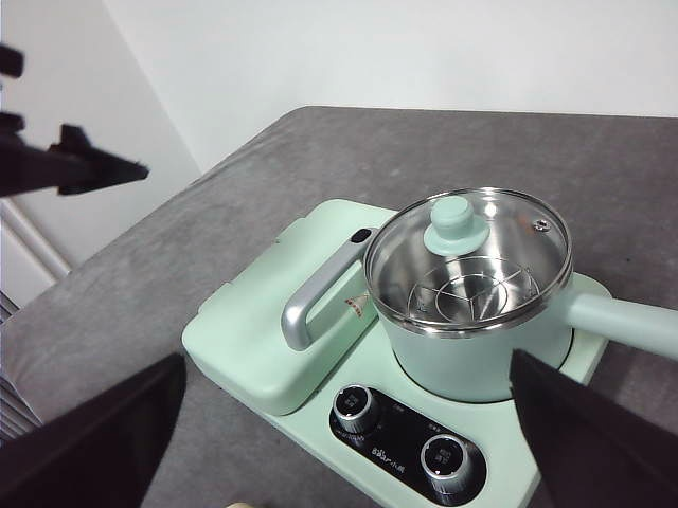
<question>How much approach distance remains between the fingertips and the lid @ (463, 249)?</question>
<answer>8.6in</answer>
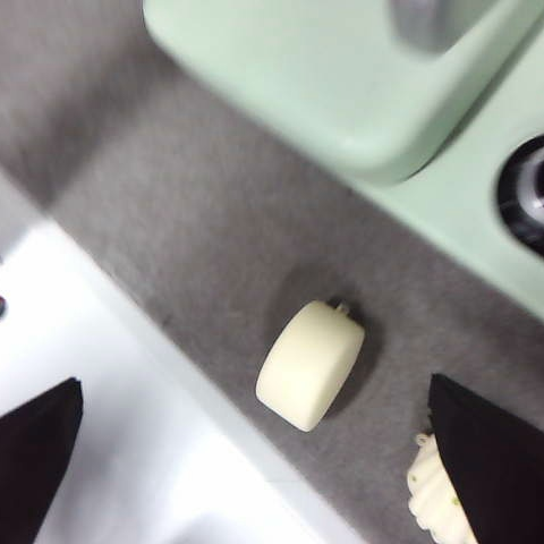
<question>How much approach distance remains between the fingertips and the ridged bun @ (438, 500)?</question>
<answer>3.0in</answer>
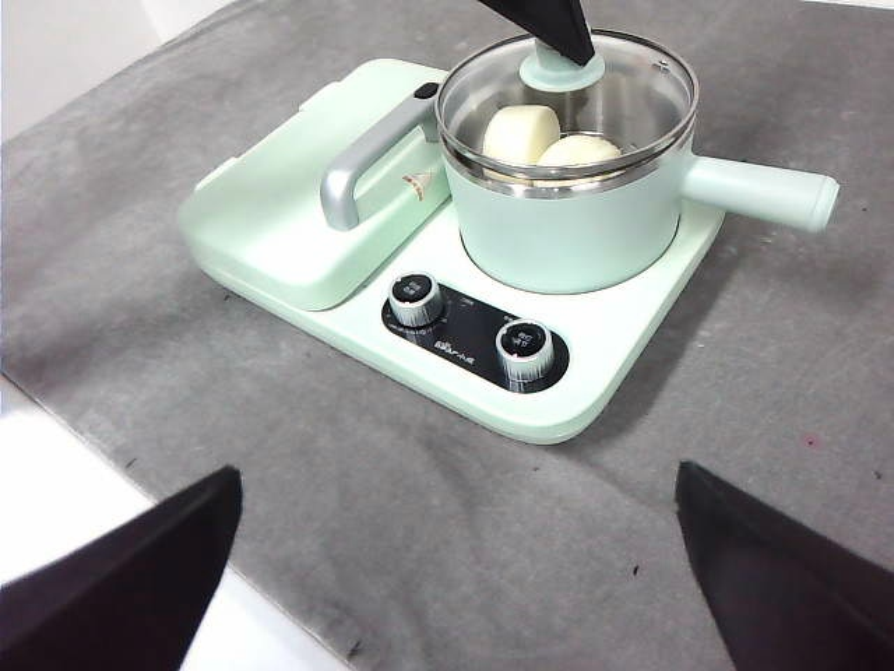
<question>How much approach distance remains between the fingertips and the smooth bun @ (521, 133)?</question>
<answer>12.5in</answer>
